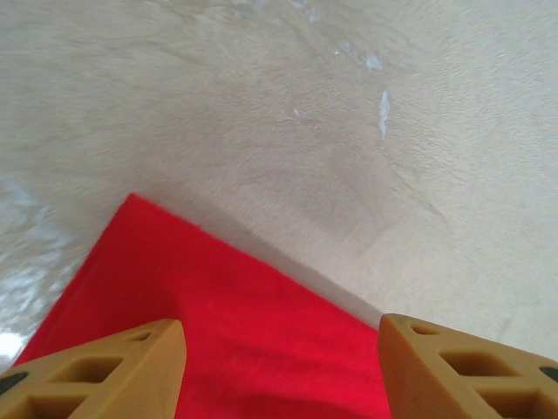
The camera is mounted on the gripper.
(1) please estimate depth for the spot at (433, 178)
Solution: Roughly 12.4 cm from the viewpoint.
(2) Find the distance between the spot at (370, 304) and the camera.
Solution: Approximately 12.5 cm.
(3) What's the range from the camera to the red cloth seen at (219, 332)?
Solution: It's about 10.5 cm away.
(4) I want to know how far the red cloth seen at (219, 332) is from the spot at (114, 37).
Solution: Somewhere around 8.8 cm.
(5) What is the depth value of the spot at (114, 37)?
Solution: Close to 8.8 cm.
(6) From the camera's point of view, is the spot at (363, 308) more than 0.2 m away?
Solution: No.
